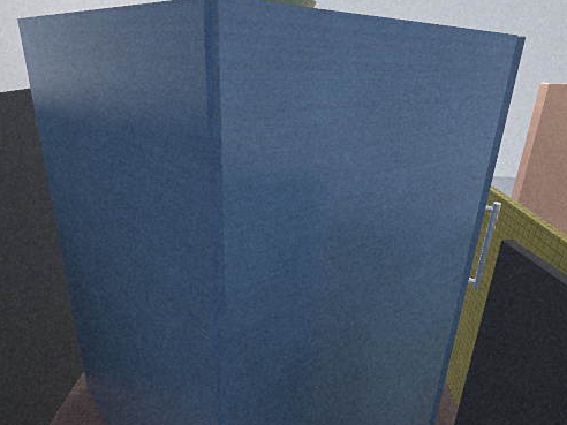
<question>What distance is the spot at pixel x=373, y=280 from the camera at?
[a] 72.9 centimeters
[b] 36.2 centimeters</question>
<answer>b</answer>
<question>How far from the spot at pixel x=273, y=74 is the spot at pixel x=111, y=401?
[a] 117.3 centimeters
[b] 54.1 centimeters</question>
<answer>b</answer>
<question>hey which is further back, the spot at pixel x=273, y=74 or the spot at pixel x=96, y=379
[a] the spot at pixel x=273, y=74
[b] the spot at pixel x=96, y=379</question>
<answer>b</answer>
<question>What's the distance to the spot at pixel x=481, y=179 from the camera position?
[a] 43.2 centimeters
[b] 67.0 centimeters</question>
<answer>a</answer>
<question>What's the spatial distance between the spot at pixel x=81, y=332 and the spot at pixel x=96, y=379?
[a] 7.5 centimeters
[b] 4.0 centimeters</question>
<answer>a</answer>
<question>Could you check if the spot at pixel x=111, y=401 is closer to the camera than 42 centimeters?
[a] No
[b] Yes</question>
<answer>a</answer>
